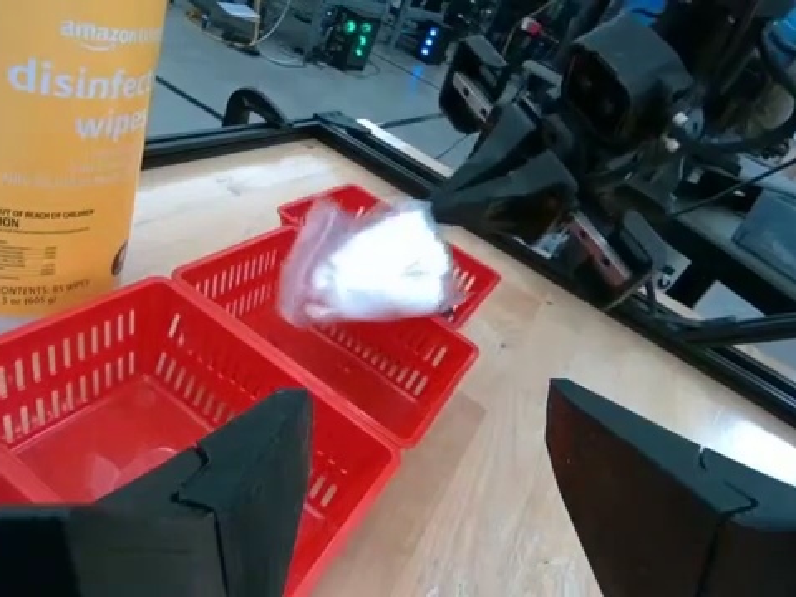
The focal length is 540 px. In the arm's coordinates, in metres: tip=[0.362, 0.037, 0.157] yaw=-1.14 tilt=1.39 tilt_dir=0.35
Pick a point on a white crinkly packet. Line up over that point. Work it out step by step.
White crinkly packet: at (372, 264)
Where the gripper would land: below the picture
Gap right in the picture: about 0.010 m
Gap up in the picture: about 0.176 m
Picture right, in the arm's axes = (cos(yaw), sin(yaw)) = (cos(-1.14), sin(-1.14)) = (0.418, -0.909)
Picture up, in the arm's axes = (-sin(yaw), cos(yaw)) = (0.909, 0.418)
Move = gap right * picture right + gap up * picture up = 0.010 * (0.418, -0.909) + 0.176 * (0.909, 0.418) = (0.164, 0.064) m
Goal = tip + move = (0.362, 0.037) + (0.164, 0.064) = (0.526, 0.101) m
Distance to move = sqrt(0.164^2 + 0.064^2) = 0.176 m
Lined up before the move (within 0.02 m)? 0.176 >= 0.02, so no
